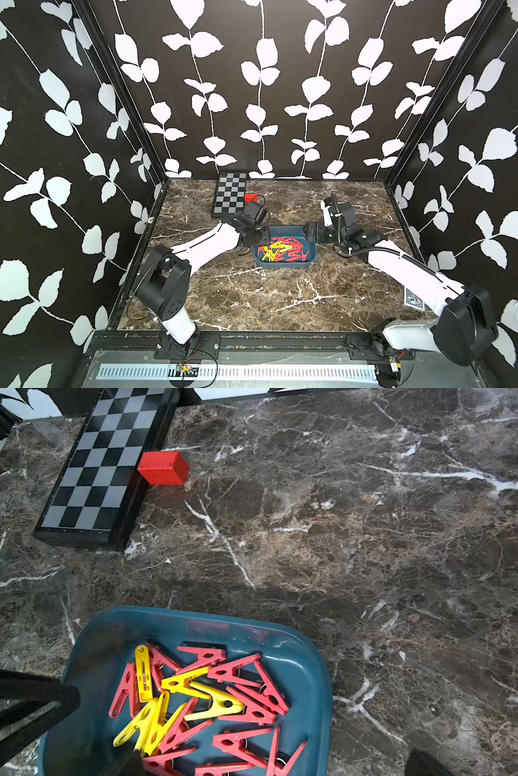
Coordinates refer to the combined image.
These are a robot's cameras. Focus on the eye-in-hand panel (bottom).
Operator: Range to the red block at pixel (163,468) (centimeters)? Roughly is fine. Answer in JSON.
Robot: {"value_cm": 35}
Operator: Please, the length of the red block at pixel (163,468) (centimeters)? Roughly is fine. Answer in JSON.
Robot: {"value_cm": 7}
